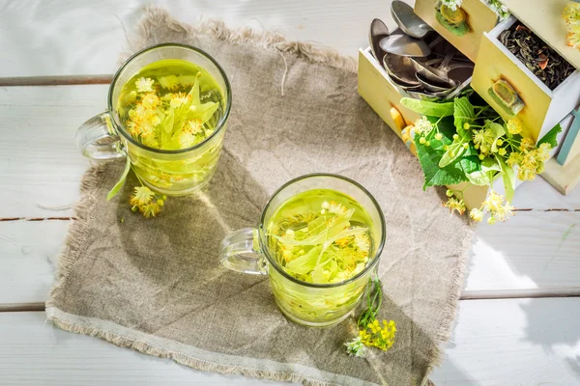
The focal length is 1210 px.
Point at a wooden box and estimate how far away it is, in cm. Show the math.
Location: (390, 99)
Endpoints: (359, 51), (482, 200)
Size in the image = √((482 - 359)² + (200 - 51)²) = 193 px
Physical size ≈ 13.9 cm
Depth = focal length × physical size / size in the image = 1210 × 13.9 / 193 = 87.1 cm
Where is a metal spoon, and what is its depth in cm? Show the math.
Location: (404, 45)
Endpoints: (379, 41), (430, 50)
Size in the image = √((430 - 379)² + (50 - 41)²) = 52 px
Physical size ≈ 3.7 cm
Depth = focal length × physical size / size in the image = 1210 × 3.7 / 52 = 86.1 cm
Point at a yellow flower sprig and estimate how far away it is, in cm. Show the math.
Location: (372, 324)
Endpoints: (363, 356), (379, 280)
Size in the image = √((379 - 363)² + (356 - 280)²) = 78 px
Physical size ≈ 5.4 cm
Depth = focal length × physical size / size in the image = 1210 × 5.4 / 78 = 83.8 cm
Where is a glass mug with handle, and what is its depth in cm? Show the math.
Location: (312, 247)
Endpoints: (270, 282), (374, 199)
Size in the image = √((374 - 270)² + (282 - 199)²) = 133 px
Physical size ≈ 8.9 cm
Depth = focal length × physical size / size in the image = 1210 × 8.9 / 133 = 81.0 cm
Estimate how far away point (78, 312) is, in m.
0.85
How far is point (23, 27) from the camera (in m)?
0.94
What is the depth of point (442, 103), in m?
0.83
